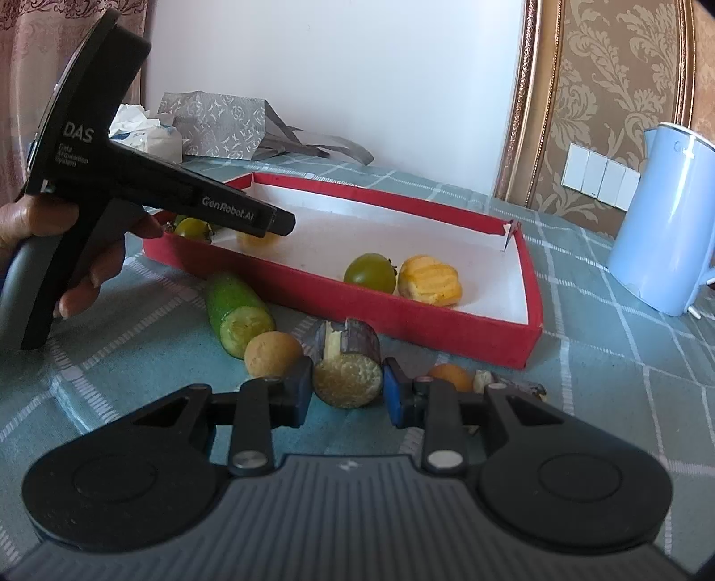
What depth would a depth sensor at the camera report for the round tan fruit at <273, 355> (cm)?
15.8 cm

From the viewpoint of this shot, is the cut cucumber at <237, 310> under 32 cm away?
yes

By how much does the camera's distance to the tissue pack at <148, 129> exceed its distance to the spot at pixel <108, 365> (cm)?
31.1 cm

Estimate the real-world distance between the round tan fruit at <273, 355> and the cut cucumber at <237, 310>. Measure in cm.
3.3 cm

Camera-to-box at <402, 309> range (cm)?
19.0 cm

